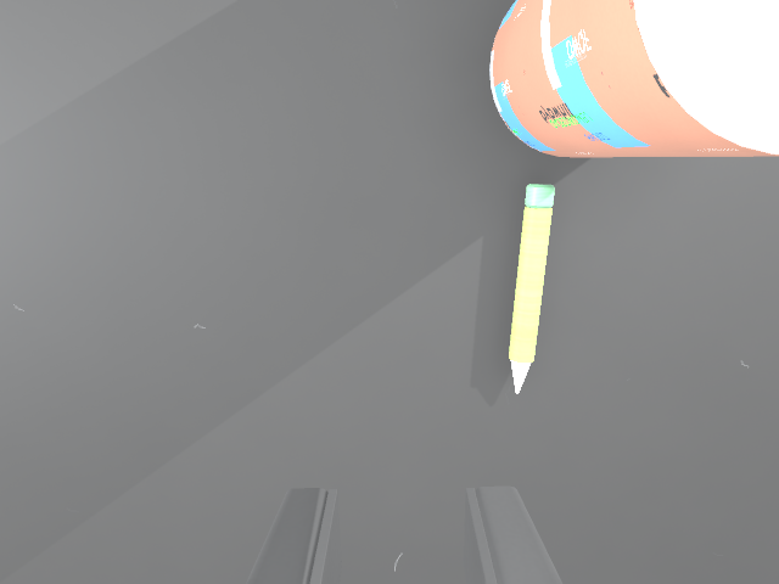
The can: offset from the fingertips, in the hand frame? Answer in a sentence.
Move 0.042 m right, 0.081 m up and 0.016 m forward.

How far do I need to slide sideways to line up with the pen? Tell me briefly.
Probably 0.053 m right.

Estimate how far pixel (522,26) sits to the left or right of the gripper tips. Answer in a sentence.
I'd say 0.035 m right.

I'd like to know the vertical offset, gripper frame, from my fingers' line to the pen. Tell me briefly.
0.020 m up in the wrist view.

